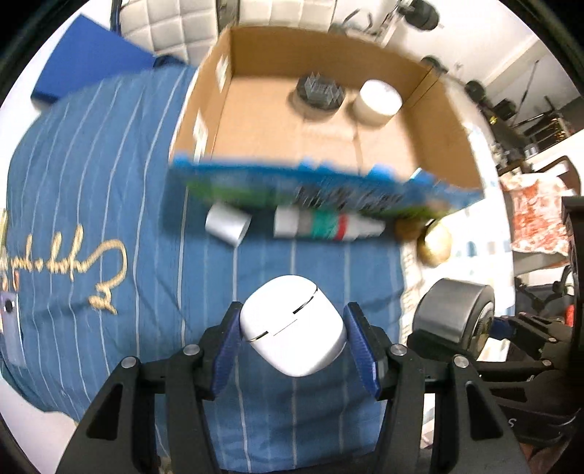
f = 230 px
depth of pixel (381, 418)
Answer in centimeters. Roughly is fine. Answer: 26 centimeters.
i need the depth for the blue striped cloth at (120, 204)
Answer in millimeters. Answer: 250 millimeters, roughly.
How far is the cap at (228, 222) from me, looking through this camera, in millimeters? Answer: That's 251 millimeters.
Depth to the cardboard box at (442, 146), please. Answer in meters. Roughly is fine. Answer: Its depth is about 0.25 meters.
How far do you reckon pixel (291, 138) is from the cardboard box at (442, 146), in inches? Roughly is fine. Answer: Around 9 inches.
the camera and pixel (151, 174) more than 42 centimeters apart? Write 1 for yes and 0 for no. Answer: 0
